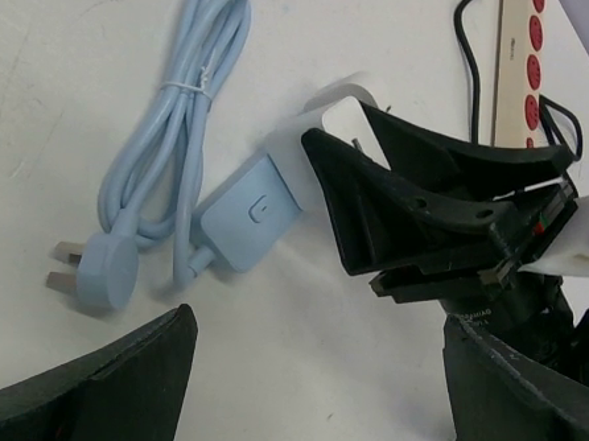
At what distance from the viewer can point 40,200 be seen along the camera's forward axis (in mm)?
268

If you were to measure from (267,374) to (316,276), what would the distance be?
0.254 ft

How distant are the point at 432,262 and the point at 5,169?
0.679 feet

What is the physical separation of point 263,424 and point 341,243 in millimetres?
140

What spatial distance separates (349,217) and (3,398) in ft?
0.686

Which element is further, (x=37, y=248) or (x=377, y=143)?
(x=377, y=143)

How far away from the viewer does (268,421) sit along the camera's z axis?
0.337 m

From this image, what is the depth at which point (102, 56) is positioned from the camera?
0.965ft

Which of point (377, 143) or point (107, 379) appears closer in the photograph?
point (107, 379)

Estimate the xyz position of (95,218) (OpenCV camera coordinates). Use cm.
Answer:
(-10.4, -0.1, 28.3)

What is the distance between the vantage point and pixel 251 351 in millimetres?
334

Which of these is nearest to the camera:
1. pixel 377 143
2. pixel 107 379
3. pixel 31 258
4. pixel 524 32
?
pixel 107 379

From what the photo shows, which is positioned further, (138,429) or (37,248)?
(37,248)

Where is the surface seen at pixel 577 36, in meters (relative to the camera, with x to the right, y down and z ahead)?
(0.384, -0.250, 0.685)

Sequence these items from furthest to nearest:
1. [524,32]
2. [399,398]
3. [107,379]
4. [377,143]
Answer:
[524,32], [399,398], [377,143], [107,379]

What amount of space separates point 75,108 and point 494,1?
45.7 centimetres

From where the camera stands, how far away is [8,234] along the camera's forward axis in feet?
0.848

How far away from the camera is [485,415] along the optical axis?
0.335 ft

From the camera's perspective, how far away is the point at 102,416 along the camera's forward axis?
0.308 feet

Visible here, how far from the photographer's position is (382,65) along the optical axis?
1.421 ft

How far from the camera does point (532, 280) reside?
0.782 feet

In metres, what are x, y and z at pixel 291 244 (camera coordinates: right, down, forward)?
(-0.002, 0.017, 0.361)

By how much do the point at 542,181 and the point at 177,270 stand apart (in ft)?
0.631
